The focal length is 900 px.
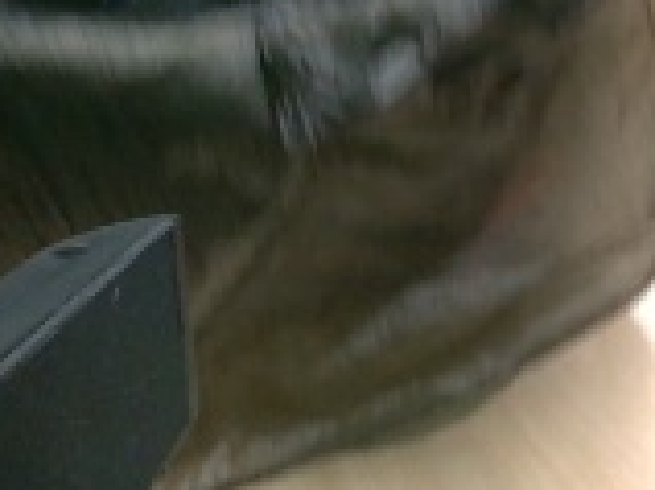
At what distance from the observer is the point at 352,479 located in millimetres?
309

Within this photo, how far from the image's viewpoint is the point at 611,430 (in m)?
0.301

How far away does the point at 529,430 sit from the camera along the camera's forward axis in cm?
30.7

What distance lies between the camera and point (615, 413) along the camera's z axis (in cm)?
30.5

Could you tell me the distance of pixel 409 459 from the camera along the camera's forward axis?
31.0 centimetres

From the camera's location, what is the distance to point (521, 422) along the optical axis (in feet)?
1.017

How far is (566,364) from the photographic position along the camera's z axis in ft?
1.050

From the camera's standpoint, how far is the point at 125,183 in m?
0.167

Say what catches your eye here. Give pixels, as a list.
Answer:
- bagged bin (240, 30)
